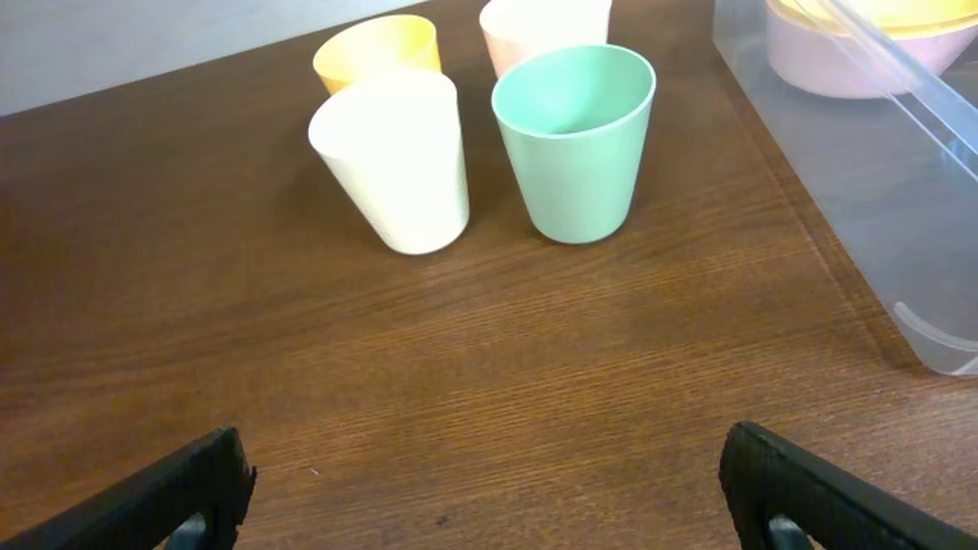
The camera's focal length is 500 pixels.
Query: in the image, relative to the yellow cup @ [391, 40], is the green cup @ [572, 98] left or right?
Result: Right.
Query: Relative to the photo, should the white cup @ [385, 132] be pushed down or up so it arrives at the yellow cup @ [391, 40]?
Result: Up.
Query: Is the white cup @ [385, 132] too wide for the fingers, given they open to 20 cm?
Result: No.
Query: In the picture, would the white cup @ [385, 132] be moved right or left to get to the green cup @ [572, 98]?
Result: Right.
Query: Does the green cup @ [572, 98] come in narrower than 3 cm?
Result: No.
